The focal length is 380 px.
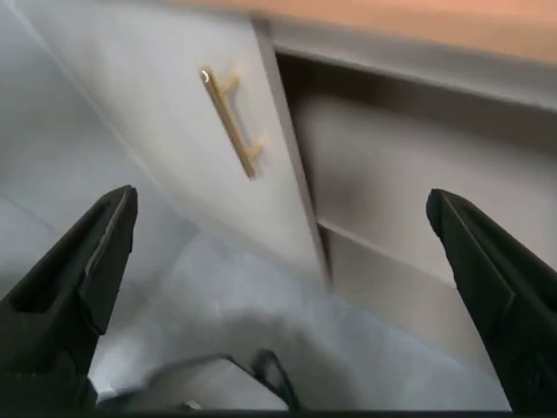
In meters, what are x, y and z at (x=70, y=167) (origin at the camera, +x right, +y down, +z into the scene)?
(-0.362, -0.071, 0.634)

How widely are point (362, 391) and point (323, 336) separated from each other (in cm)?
13.4

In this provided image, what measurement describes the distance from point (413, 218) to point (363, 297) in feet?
0.975

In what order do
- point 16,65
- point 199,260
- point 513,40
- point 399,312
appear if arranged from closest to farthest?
point 513,40
point 16,65
point 399,312
point 199,260

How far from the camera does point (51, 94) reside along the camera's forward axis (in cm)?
55.9

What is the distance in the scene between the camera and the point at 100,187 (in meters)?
0.699

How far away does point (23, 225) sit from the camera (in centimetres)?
60.8

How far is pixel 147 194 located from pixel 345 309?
1.638 feet

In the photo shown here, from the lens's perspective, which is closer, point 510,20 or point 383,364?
point 510,20

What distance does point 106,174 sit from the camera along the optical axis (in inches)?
27.44

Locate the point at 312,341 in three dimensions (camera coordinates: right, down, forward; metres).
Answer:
(0.074, 0.295, 0.843)

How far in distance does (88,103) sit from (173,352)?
61.6cm

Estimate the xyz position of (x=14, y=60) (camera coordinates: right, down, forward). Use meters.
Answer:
(-0.369, -0.207, 0.504)

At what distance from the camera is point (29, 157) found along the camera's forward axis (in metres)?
0.572

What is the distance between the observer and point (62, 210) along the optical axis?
654mm

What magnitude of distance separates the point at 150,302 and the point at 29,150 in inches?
20.38

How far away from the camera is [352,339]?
2.689 ft

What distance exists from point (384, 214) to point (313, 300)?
1.264 feet

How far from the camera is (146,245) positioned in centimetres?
86.1

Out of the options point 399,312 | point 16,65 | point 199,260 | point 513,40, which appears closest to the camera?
point 513,40

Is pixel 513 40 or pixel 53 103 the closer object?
pixel 513 40

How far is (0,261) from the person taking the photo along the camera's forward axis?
23.65 inches

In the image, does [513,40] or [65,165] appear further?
[65,165]
